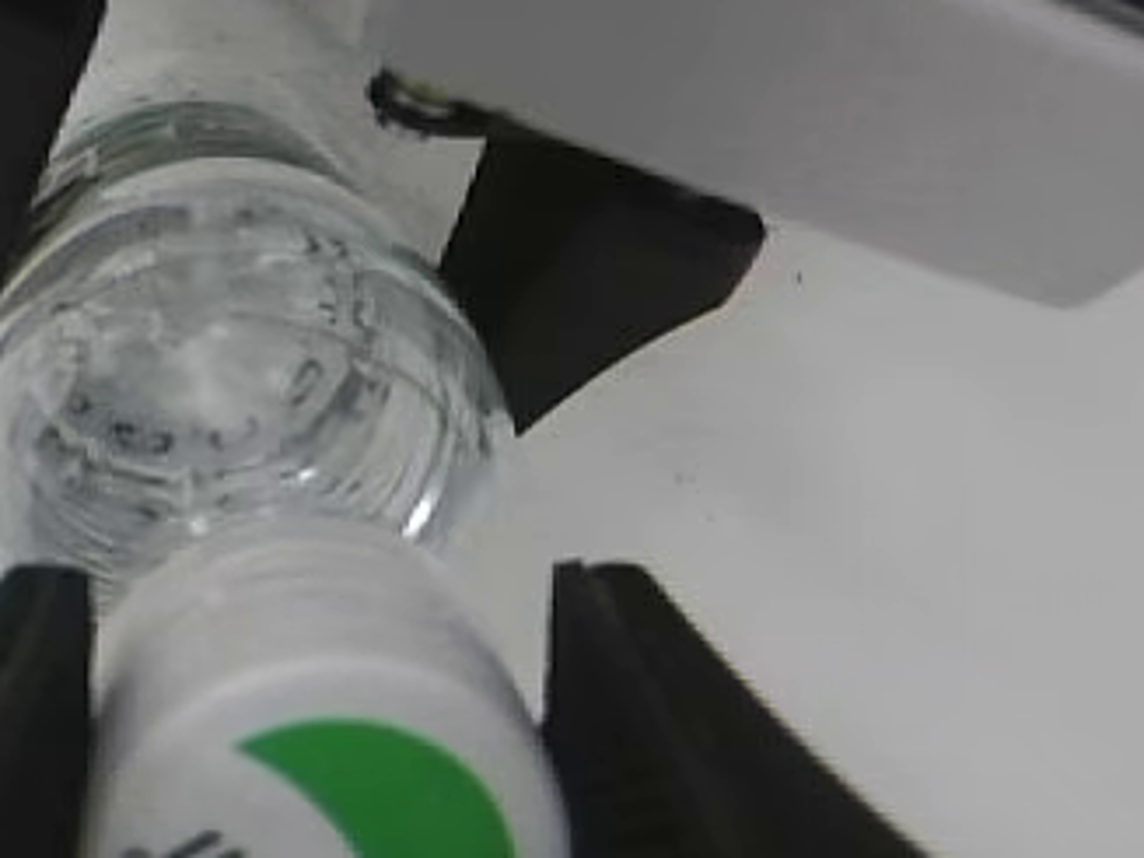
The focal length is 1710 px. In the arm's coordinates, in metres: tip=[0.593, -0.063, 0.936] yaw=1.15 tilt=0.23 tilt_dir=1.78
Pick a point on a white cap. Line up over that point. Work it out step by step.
White cap: pixel (323, 856)
Where the gripper would land: (328, 707)
Gap right in the picture ≈ -0.004 m
Gap up in the picture ≈ 0.002 m
Picture right, in the arm's axes = (cos(yaw), sin(yaw)) = (cos(1.15), sin(1.15)) = (0.408, 0.913)
Picture up, in the arm's axes = (-sin(yaw), cos(yaw)) = (-0.913, 0.408)
Move = gap right · picture right + gap up · picture up = -0.004 · (0.408, 0.913) + 0.002 · (-0.913, 0.408) = (-0.003, -0.003) m
New position = tip + move = (0.593, -0.063) + (-0.003, -0.003) = (0.590, -0.066) m
Length of the move = √((-0.003)² + (-0.003)²) = 0.004 m
Lined up before moving (within 0.02 m)? 0.004 < 0.02, so yes
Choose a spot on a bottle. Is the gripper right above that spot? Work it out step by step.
Bottle: pixel (183, 393)
Where the gripper would land: (328, 707)
Gap right in the picture ≈ -0.004 m
Gap up in the picture ≈ 0.009 m
Picture right, in the arm's axes = (cos(yaw), sin(yaw)) = (cos(1.15), sin(1.15)) = (0.408, 0.913)
Picture up, in the arm's axes = (-sin(yaw), cos(yaw)) = (-0.913, 0.408)
Move = gap right · picture right + gap up · picture up = -0.004 · (0.408, 0.913) + 0.009 · (-0.913, 0.408) = (-0.010, 0.000) m
New position = tip + move = (0.593, -0.063) + (-0.010, 0.000) = (0.583, -0.063) m
Length of the move = √((-0.010)² + 0.000²) = 0.010 m
Lined up (within 0.02 m)? 0.010 < 0.02, so yes
